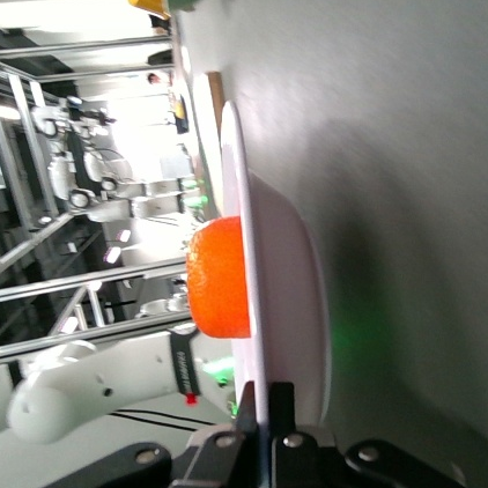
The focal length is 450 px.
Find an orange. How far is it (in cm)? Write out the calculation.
Position in the image: (215, 264)
Edge pixels: (211, 220), (221, 336)
Size in the image = √((221 - 211)² + (336 - 220)²) = 116 px
True size ≈ 5.5 cm
Distance = focal length · true size / size in the image = 450 · 5.5 / 116 = 21.3 cm
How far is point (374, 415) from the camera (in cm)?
19.8
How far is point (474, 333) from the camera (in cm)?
11.6
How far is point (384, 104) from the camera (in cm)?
14.3
